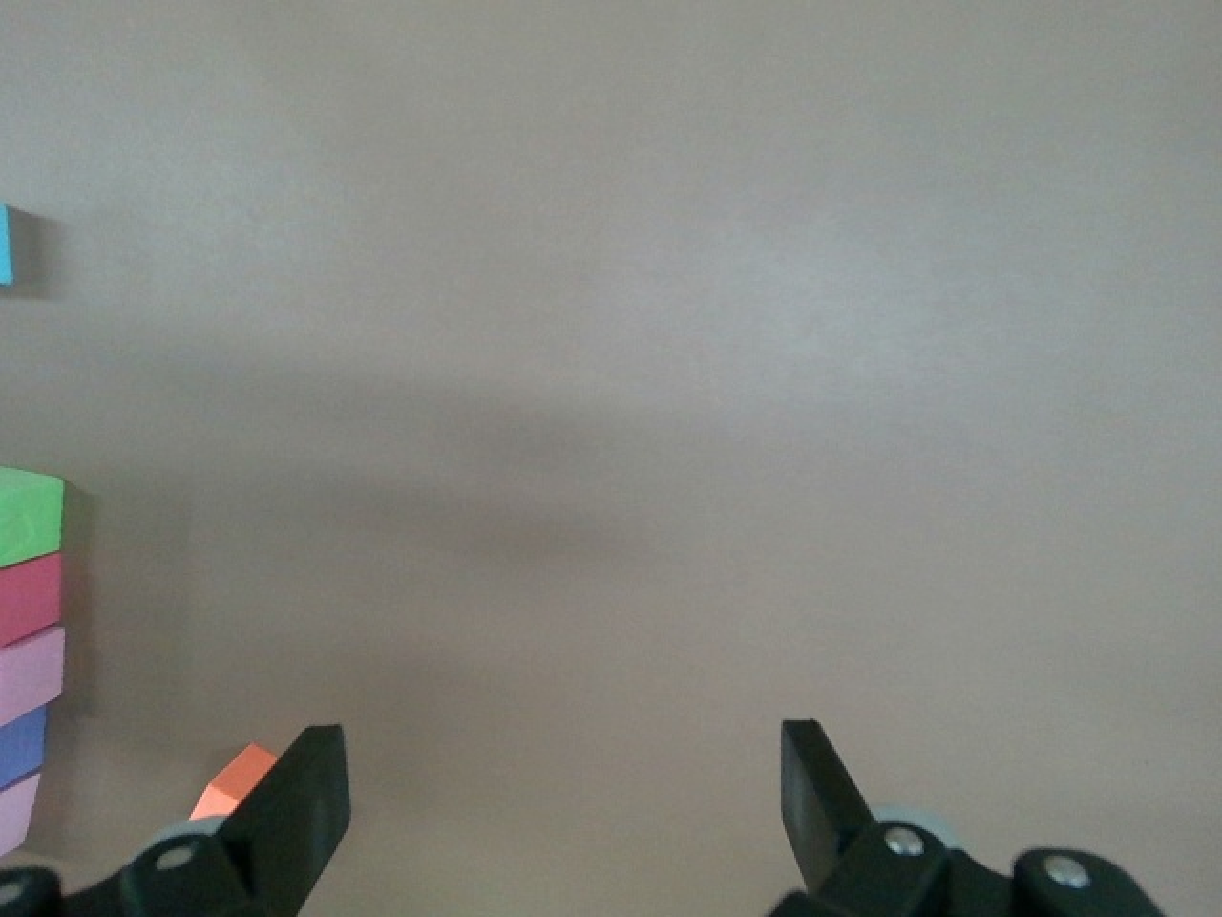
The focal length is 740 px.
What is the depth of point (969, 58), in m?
0.489
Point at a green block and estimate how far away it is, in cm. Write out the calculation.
Position in the image: (31, 497)
Opposite edges: (31, 472), (31, 558)
Apparent size = 558 - 472 = 86 px
Real size ≈ 6.7 cm
Depth = focal length · real size / apparent size = 740 · 6.7 / 86 = 57.7 cm
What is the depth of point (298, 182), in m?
0.539
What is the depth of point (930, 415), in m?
0.526
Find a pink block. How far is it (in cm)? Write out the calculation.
Position in the image: (27, 583)
Opposite edges: (30, 560), (30, 635)
Apparent size = 635 - 560 = 75 px
Real size ≈ 6.1 cm
Depth = focal length · real size / apparent size = 740 · 6.1 / 75 = 60.2 cm
